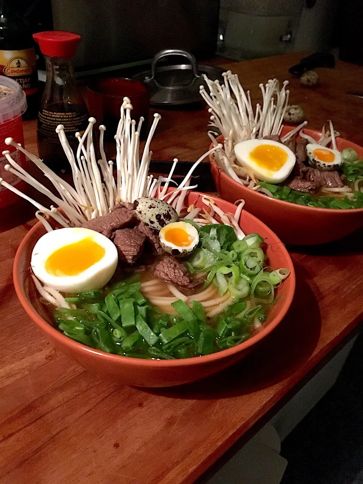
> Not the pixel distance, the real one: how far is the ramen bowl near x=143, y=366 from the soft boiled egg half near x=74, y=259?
I get 0.098 m.
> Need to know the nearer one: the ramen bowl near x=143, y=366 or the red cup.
It looks like the ramen bowl is nearer.
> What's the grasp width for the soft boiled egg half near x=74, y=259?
The soft boiled egg half near x=74, y=259: about 0.044 m.
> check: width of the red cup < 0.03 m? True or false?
False
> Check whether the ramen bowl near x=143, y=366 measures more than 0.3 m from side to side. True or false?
False
